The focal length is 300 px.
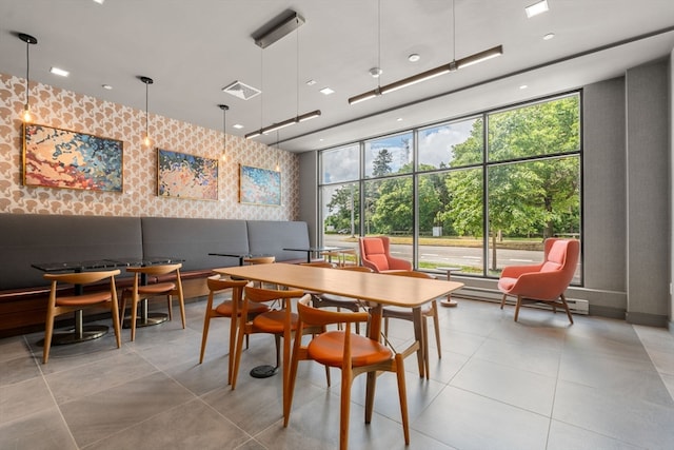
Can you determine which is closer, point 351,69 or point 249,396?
point 249,396

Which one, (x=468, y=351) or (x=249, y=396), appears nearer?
(x=249, y=396)

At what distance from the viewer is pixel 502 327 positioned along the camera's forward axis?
3.85 m

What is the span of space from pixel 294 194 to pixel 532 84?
5.72 m

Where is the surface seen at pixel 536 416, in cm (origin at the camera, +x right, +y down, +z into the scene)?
(132, 127, 200)

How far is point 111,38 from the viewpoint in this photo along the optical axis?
3318 mm

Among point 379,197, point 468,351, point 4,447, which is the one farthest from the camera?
point 379,197

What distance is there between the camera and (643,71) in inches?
155

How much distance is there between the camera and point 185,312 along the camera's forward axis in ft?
14.8

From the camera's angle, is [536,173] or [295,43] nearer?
[295,43]

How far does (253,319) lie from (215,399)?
632 millimetres

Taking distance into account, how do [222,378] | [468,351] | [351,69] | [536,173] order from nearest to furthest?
[222,378]
[468,351]
[351,69]
[536,173]

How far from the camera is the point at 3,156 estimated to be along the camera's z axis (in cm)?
408

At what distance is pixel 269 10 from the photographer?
2.93 m

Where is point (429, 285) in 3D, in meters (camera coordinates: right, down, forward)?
(0.70, 0.45, 2.28)

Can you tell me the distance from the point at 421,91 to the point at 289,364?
4358 mm

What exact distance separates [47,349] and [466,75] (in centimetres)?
571

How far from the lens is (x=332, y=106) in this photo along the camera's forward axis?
17.5ft

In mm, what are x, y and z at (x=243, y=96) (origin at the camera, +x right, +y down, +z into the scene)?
(-1499, -2067, 4848)

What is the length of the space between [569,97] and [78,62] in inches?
279

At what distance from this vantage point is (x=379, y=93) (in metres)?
3.46

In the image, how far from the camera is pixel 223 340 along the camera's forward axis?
334 cm

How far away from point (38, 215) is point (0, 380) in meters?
2.55
